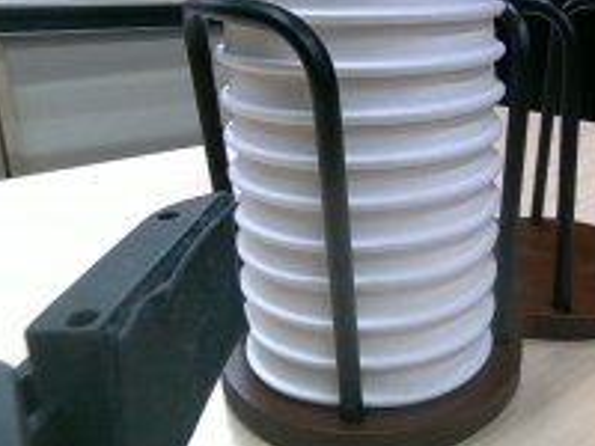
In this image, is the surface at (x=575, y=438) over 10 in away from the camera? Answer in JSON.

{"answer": false}

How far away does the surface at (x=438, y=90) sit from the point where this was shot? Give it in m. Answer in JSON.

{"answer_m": 0.167}

